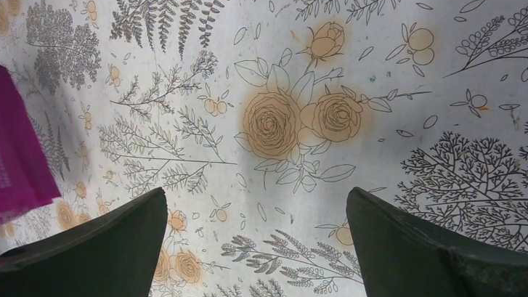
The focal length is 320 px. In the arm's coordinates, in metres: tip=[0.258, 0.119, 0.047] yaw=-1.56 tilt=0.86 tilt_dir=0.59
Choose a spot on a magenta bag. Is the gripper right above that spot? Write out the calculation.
Magenta bag: at (1, 184)
Where the gripper would land: (297, 175)
Offset right in the picture: about -0.216 m
Offset up in the picture: about -0.020 m
Picture right, in the arm's axes = (cos(yaw), sin(yaw)) = (cos(-1.56), sin(-1.56)) = (0.011, -1.000)
Picture up, in the arm's axes = (-sin(yaw), cos(yaw)) = (1.000, 0.011)
Move = offset right * picture right + offset up * picture up = -0.216 * (0.011, -1.000) + (-0.020) * (1.000, 0.011) = (-0.022, 0.216) m
Target = tip + move = (0.258, 0.119) + (-0.022, 0.216) = (0.236, 0.335) m
Length of the move = sqrt((-0.022)^2 + 0.216^2) = 0.217 m
Lined up (within 0.02 m)? 0.217 >= 0.02, so no
